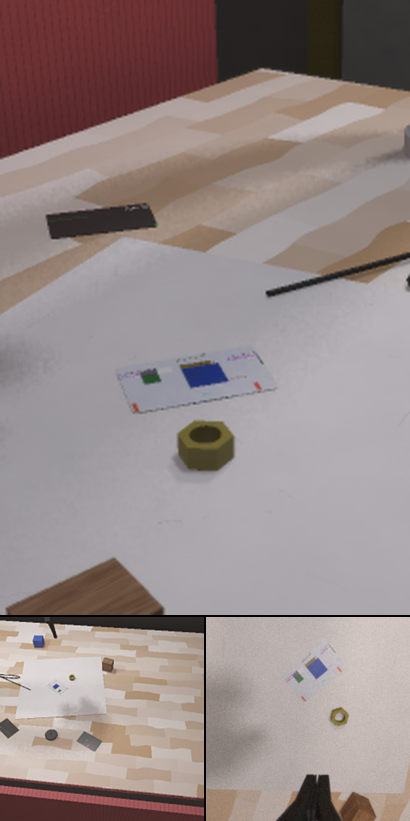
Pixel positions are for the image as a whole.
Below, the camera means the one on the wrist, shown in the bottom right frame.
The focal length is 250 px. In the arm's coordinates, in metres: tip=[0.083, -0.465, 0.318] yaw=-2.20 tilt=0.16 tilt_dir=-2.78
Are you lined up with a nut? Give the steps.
Nut: at (343, 720)
Going straight down, the gripper lands at: (307, 695)
Error right in the picture ≈ 0.057 m
Error up in the picture ≈ -0.040 m
Picture right, in the arm's axes = (cos(yaw), sin(yaw)) = (cos(-2.20), sin(-2.20)) = (-0.589, -0.808)
Picture up, in the arm's axes = (-sin(yaw), cos(yaw)) = (0.808, -0.589)
Move = error right × picture right + error up × picture up = 0.057 × (-0.589, -0.808) + (-0.040) × (0.808, -0.589) = (-0.066, -0.022) m
New position = tip + move = (0.083, -0.465) + (-0.066, -0.022) = (0.017, -0.487) m
Length of the move = √((-0.066)² + (-0.022)²) = 0.070 m
Lined up (within 0.02 m)? 0.070 ≥ 0.02, so no
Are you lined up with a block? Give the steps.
Block: at (357, 809)
Going straight down, the gripper lands at: (307, 695)
Error right in the picture ≈ 0.077 m
Error up in the picture ≈ -0.180 m
Picture right, in the arm's axes = (cos(yaw), sin(yaw)) = (cos(-2.20), sin(-2.20)) = (-0.589, -0.808)
Picture up, in the arm's axes = (-sin(yaw), cos(yaw)) = (0.808, -0.589)
Move = error right × picture right + error up × picture up = 0.077 × (-0.589, -0.808) + (-0.180) × (0.808, -0.589) = (-0.191, 0.044) m
New position = tip + move = (0.083, -0.465) + (-0.191, 0.044) = (-0.108, -0.421) m
Length of the move = √((-0.191)² + 0.044²) = 0.196 m
Lined up (within 0.02 m)? 0.196 ≥ 0.02, so no
